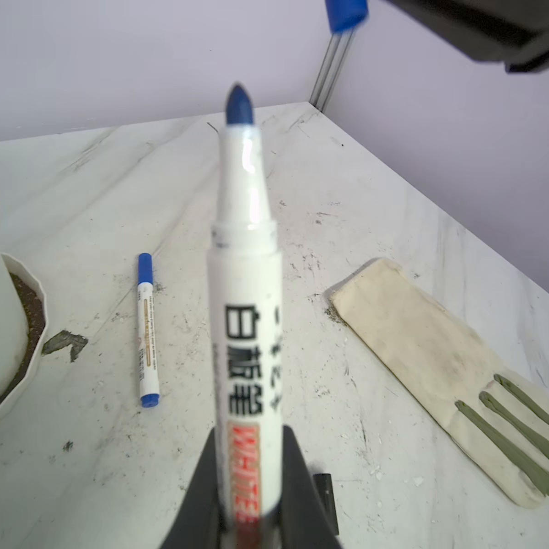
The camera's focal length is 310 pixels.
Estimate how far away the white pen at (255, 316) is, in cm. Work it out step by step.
Physical size: about 1.2 cm
Opposite edges: (209, 318), (281, 316)
Size in pixels = sqrt((281 - 209)^2 + (318 - 316)^2) = 72 px
Depth = focal length * physical size / size in pixels = 310 * 1.2 / 72 = 5.2 cm
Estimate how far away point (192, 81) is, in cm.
49.2
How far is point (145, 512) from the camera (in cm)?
20.0
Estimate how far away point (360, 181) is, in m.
0.521
